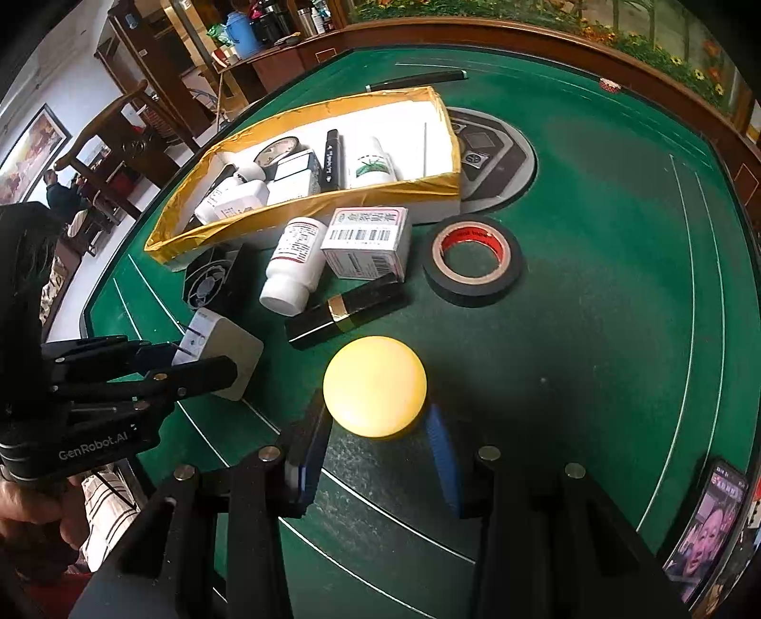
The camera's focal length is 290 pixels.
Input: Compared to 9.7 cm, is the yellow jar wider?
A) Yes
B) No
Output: B) No
